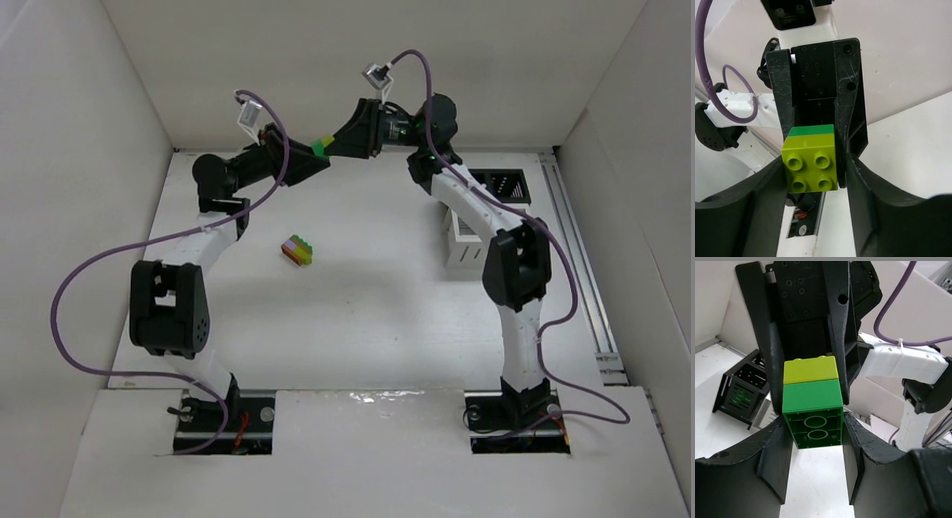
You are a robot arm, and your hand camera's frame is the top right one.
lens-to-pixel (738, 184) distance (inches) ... 3.6
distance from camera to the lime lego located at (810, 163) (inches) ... 5.1
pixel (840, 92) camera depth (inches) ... 6.9
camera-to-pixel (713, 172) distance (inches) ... 42.6
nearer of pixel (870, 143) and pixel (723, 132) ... pixel (723, 132)
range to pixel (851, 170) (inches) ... 4.6
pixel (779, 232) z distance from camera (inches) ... 4.5
